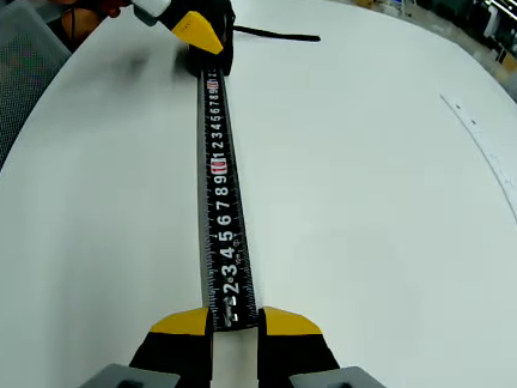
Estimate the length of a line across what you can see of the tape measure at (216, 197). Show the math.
Actual size ≈ 2.4 cm
Edge pixels: (201, 200), (239, 194)
Size in pixels = √((239 − 201)² + (200 − 194)²) = 38 px
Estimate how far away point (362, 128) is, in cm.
22.0
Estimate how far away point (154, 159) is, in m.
0.19
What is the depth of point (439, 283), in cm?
13.7
